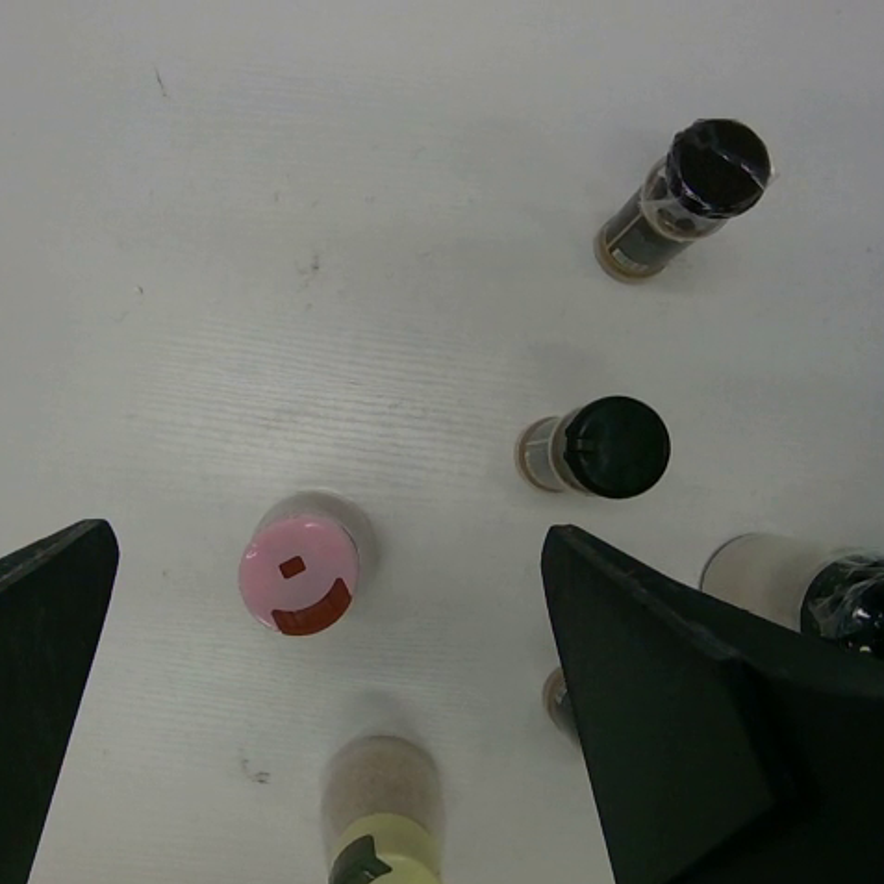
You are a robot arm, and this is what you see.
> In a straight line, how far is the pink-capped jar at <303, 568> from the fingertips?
13.5 centimeters
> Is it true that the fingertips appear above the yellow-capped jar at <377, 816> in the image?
yes
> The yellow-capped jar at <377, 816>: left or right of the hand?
right
